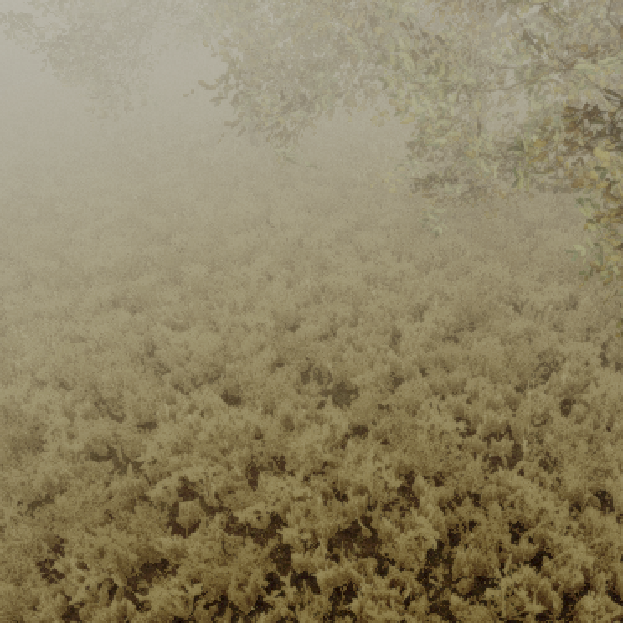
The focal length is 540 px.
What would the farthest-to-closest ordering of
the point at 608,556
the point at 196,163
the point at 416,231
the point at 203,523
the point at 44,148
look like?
the point at 44,148 → the point at 196,163 → the point at 416,231 → the point at 203,523 → the point at 608,556

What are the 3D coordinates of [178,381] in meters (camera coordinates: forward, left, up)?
(8.54, 2.03, -1.12)

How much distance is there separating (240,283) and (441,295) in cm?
366

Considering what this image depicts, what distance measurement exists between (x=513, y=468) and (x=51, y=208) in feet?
40.9

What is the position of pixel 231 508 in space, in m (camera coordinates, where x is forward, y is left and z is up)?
(6.31, 0.93, -2.37)

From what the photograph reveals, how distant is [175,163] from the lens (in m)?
16.2

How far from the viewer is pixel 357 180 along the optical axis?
14052 mm

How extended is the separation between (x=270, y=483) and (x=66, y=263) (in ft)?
26.7

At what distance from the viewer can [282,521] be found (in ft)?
20.1

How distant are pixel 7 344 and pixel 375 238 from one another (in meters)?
6.74

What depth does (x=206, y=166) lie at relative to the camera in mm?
15402

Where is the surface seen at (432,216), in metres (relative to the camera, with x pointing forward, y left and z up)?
(10.20, -2.33, 1.75)

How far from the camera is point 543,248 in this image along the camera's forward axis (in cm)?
1038

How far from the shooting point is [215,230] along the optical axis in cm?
1229

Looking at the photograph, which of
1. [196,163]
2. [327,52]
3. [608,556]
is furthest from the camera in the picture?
[196,163]

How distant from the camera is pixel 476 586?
16.8 ft

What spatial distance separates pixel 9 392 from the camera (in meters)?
7.97

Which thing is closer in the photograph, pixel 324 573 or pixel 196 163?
pixel 324 573

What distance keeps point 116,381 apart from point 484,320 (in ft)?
18.4

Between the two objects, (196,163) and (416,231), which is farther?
(196,163)

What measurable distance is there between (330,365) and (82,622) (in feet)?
14.1

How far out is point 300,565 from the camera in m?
5.51

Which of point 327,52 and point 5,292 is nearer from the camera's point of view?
point 5,292
